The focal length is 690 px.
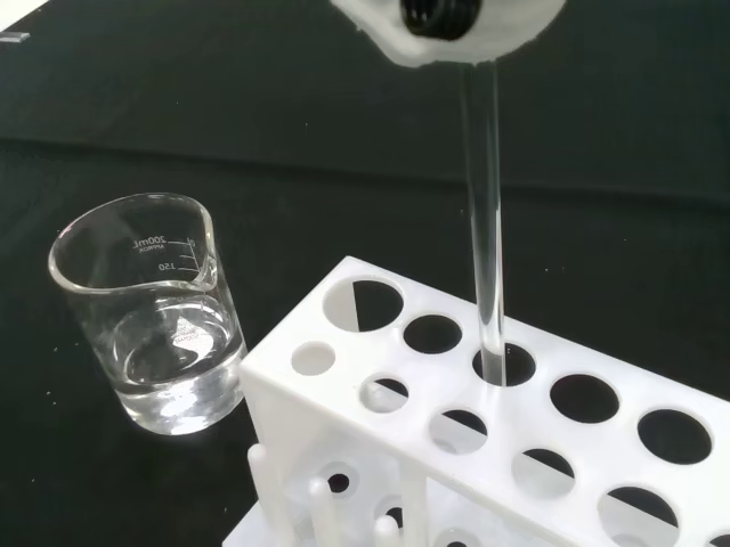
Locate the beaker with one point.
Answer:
(154,315)

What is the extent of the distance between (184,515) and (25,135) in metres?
0.392

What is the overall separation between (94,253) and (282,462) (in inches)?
5.03

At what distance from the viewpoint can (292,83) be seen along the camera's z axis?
1.962 ft

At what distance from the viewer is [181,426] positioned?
0.333m

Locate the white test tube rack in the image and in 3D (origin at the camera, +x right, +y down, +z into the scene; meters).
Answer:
(480, 455), at (0.035, 0.056, 0.216)

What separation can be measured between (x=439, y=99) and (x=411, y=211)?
148 millimetres

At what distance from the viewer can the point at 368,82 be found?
58.9 cm

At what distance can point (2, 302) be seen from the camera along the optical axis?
418 millimetres

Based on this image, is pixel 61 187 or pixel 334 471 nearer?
pixel 334 471

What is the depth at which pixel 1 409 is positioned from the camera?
0.357 meters

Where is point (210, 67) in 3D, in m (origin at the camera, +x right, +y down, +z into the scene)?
(-0.142, -0.187, 0.632)

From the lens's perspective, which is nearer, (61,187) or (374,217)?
(374,217)

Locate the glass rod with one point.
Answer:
(485, 217)

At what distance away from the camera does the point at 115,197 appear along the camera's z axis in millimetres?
490

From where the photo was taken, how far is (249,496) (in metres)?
0.310

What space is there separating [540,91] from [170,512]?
16.42 inches

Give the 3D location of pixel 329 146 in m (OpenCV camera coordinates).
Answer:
(-0.029, -0.096, 0.520)

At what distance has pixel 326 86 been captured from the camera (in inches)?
23.28

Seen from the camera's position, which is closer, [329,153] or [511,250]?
[511,250]
